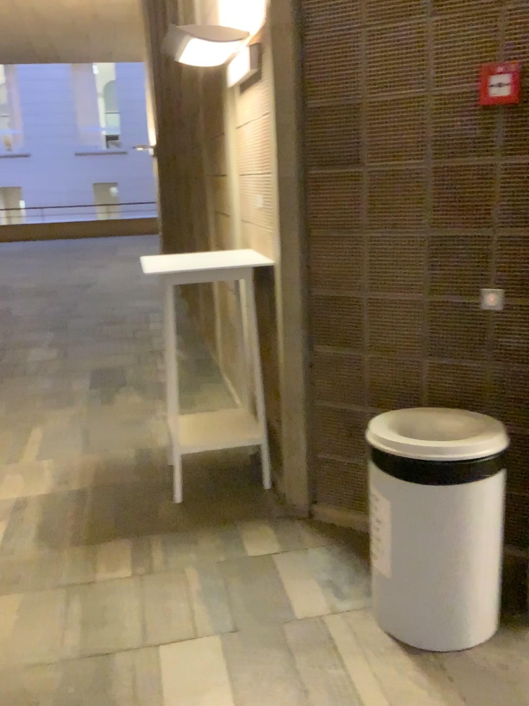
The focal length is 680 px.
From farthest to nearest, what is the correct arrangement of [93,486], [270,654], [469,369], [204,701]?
[93,486]
[469,369]
[270,654]
[204,701]

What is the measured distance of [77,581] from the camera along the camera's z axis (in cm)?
274

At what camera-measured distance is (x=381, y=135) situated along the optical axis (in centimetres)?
259

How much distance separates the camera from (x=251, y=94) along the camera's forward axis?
315cm

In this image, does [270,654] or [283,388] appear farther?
[283,388]

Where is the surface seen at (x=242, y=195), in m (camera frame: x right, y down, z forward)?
(-0.12, -0.83, 3.54)

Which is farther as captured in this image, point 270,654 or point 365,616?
point 365,616

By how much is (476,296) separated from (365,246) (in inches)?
19.0

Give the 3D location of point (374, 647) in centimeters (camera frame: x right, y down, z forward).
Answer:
(37, 100, 230)

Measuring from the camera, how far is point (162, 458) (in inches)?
154

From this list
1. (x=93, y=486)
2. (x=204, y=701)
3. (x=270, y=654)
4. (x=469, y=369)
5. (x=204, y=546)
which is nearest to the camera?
(x=204, y=701)

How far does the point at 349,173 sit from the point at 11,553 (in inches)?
85.6

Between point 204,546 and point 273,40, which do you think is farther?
point 204,546

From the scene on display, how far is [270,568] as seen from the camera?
277 cm

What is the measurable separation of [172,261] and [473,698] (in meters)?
2.14

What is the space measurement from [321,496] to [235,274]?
1.11 m

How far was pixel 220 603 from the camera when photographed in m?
2.56

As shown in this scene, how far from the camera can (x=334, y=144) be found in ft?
8.84

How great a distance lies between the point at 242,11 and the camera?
3057mm

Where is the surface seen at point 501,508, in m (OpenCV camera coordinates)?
(0.83, 0.54, 2.36)

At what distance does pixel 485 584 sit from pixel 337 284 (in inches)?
50.5

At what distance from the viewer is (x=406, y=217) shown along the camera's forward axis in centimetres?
262

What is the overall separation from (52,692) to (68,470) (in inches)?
68.1
